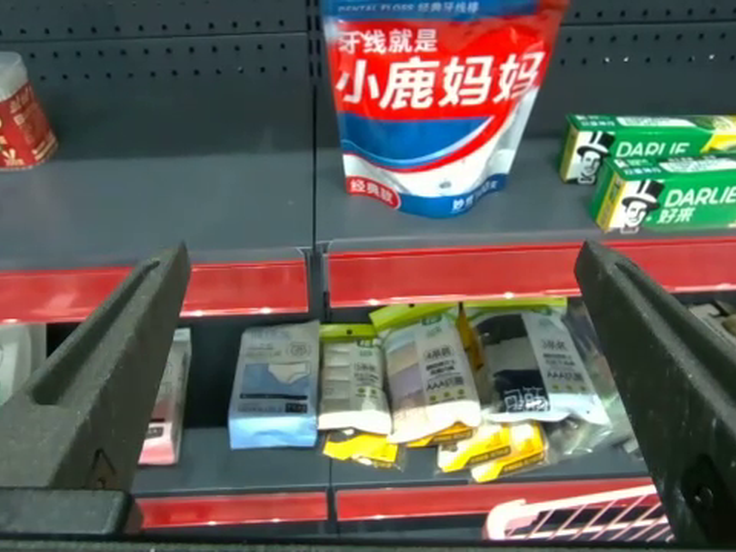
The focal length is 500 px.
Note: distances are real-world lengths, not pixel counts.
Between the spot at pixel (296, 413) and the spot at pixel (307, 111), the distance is 40 cm.
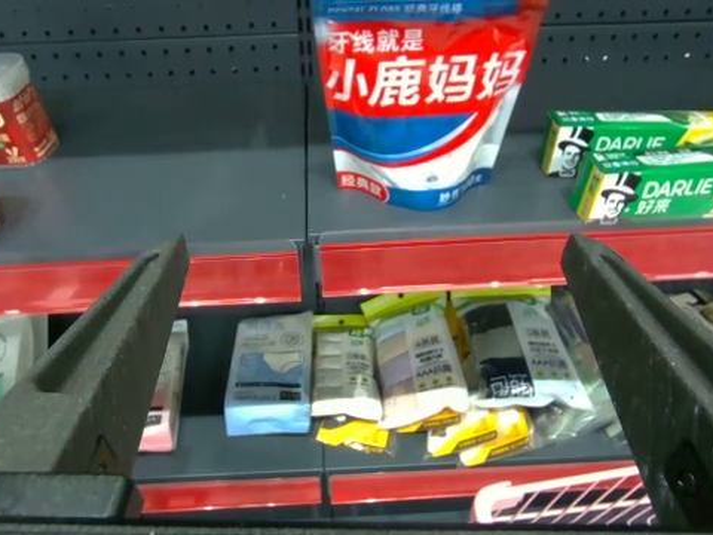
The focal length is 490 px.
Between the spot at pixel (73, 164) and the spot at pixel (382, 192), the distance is 29 cm.
